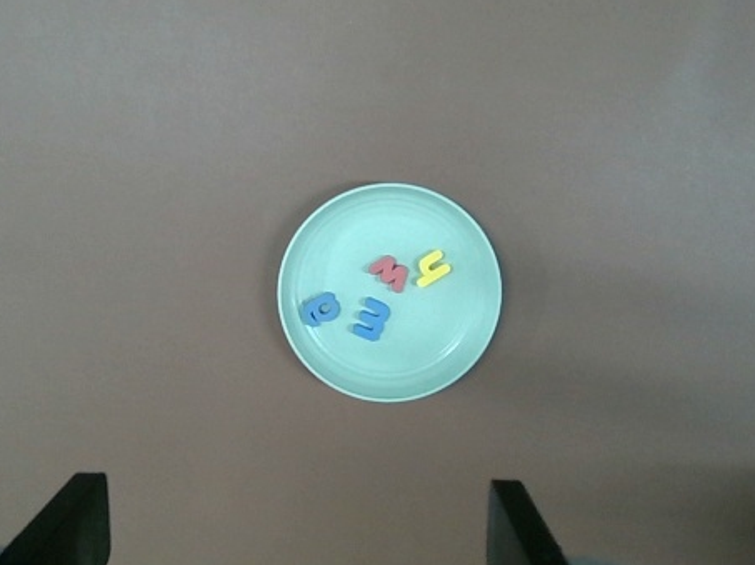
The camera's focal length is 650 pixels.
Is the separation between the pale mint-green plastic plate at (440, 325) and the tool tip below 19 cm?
no
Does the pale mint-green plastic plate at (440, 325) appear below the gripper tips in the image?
no
